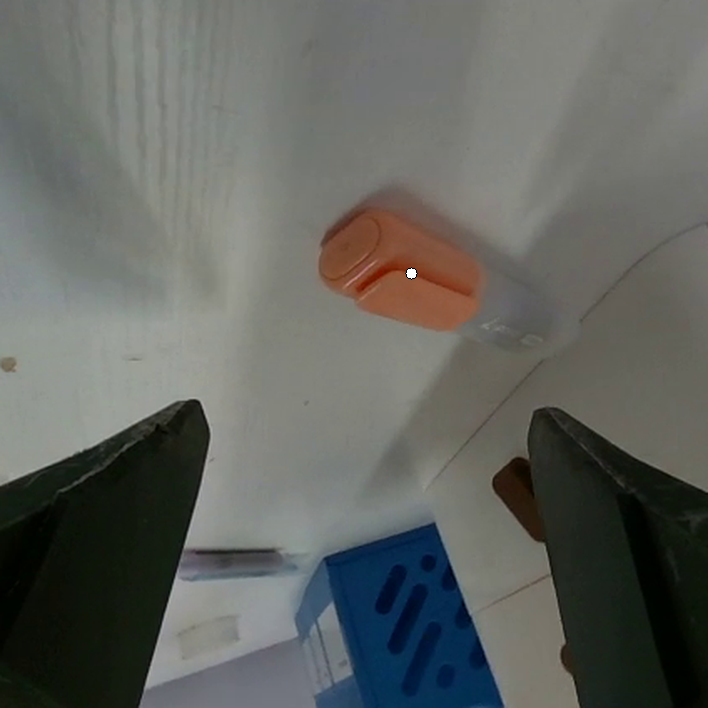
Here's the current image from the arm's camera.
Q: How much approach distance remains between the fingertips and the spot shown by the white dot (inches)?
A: 1.2 in
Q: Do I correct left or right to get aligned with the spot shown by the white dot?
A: right
